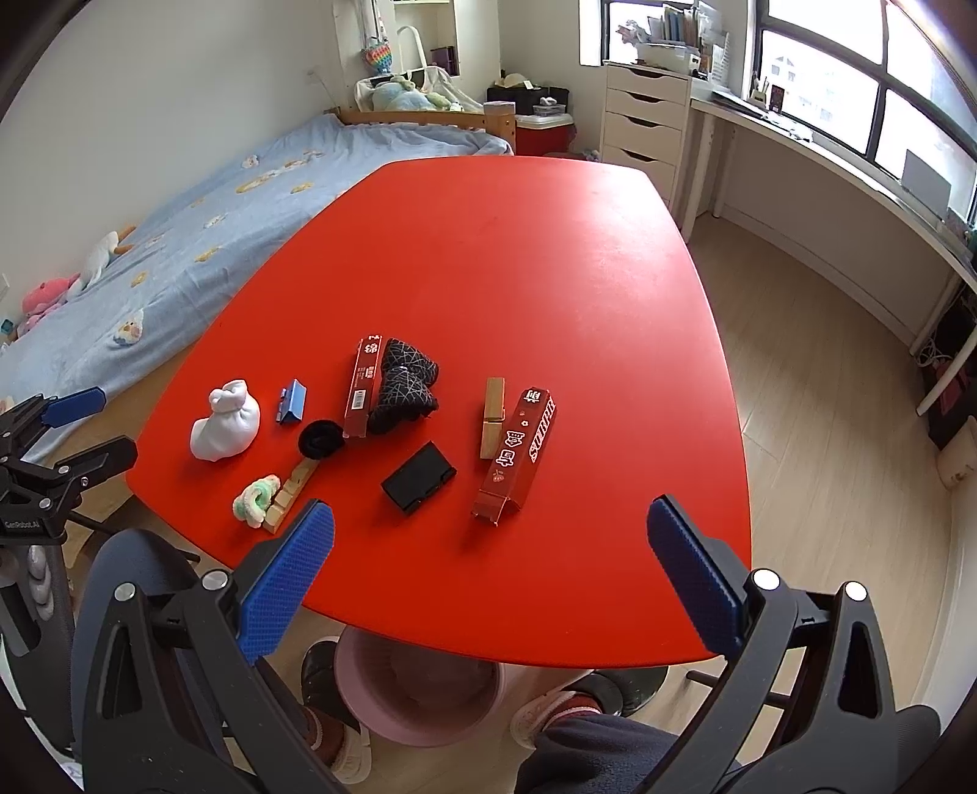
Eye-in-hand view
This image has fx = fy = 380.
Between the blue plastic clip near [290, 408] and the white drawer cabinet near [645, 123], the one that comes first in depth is the blue plastic clip.
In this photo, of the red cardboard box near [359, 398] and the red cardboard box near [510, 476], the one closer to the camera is the red cardboard box near [510, 476].
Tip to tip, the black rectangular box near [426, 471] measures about 0.040 m.
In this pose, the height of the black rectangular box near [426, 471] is 0.015 m.
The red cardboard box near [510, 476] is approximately 0.025 m in width.
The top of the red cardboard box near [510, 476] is 0.015 m above the work surface.
